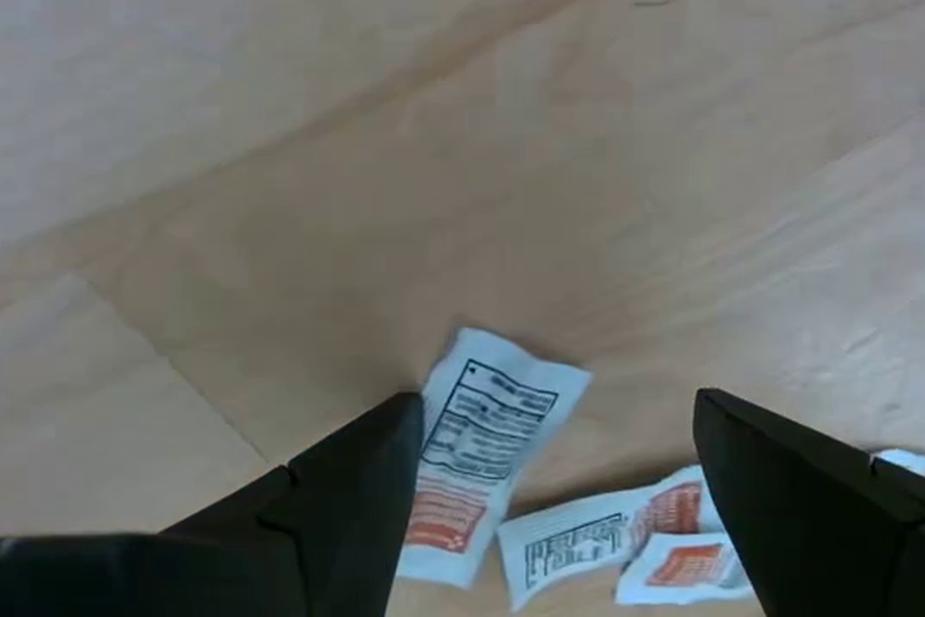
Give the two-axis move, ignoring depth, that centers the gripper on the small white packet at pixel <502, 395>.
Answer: 1.0 cm to the left, 0.2 cm up
